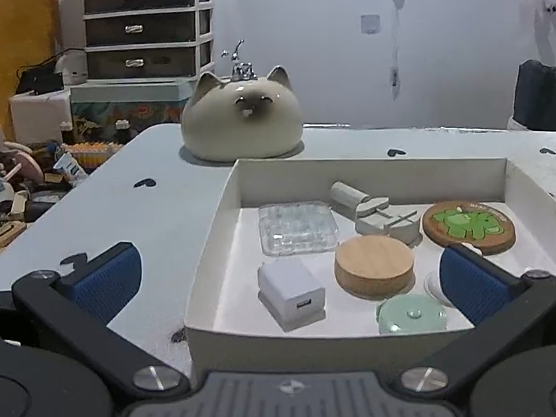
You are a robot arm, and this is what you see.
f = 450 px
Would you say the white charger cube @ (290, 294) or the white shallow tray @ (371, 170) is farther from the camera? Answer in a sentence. In terms of distance to the camera, between the white charger cube @ (290, 294) and the white shallow tray @ (371, 170) the larger belongs to the white shallow tray.
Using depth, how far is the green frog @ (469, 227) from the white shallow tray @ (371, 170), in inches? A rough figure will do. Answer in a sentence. The distance separating the green frog @ (469, 227) and the white shallow tray @ (371, 170) is roughly 5 in.
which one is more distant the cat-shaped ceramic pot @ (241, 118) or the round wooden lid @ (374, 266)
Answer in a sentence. Given the cat-shaped ceramic pot @ (241, 118) and the round wooden lid @ (374, 266), the farther one from the lens is the cat-shaped ceramic pot.
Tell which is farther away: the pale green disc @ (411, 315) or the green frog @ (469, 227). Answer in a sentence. Of the pale green disc @ (411, 315) and the green frog @ (469, 227), the one farther from the camera is the green frog.
